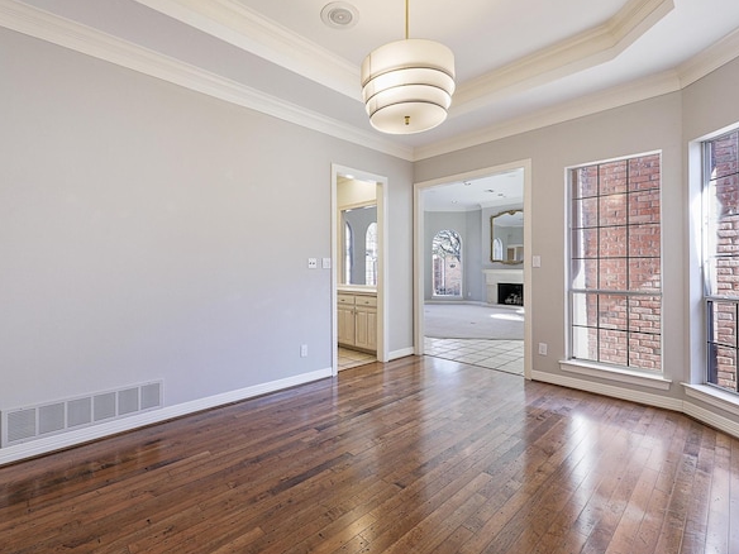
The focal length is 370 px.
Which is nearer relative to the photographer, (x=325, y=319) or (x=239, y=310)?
(x=239, y=310)

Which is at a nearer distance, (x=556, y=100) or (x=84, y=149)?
(x=84, y=149)

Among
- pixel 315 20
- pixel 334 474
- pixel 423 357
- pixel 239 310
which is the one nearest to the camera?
pixel 334 474

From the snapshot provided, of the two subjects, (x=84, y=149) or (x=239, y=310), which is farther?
(x=239, y=310)

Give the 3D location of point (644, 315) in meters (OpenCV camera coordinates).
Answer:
(2.58, 0.36, 3.56)

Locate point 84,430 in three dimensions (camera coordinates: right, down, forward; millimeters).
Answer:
(-2027, 1089, 2597)

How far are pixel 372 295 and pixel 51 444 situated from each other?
3566mm

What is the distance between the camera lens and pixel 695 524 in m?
1.86

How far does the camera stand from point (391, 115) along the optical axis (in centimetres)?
202

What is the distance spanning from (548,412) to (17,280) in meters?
4.05

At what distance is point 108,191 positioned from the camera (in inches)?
104

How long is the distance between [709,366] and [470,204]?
8911 millimetres

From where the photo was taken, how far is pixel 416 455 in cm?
249

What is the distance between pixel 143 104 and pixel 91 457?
8.41 ft

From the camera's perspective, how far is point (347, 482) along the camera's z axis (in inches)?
85.9

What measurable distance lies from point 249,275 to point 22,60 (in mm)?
2131

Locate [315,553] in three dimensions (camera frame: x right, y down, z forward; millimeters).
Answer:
(-237, 1207, 1642)

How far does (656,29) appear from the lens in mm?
2574

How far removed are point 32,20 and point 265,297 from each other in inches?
100

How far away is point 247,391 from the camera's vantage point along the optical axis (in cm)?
350

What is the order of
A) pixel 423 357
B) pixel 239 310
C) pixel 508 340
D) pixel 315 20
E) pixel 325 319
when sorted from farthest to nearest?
pixel 508 340
pixel 423 357
pixel 325 319
pixel 239 310
pixel 315 20

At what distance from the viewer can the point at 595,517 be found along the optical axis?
1.90 meters

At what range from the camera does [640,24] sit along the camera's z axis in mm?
2625
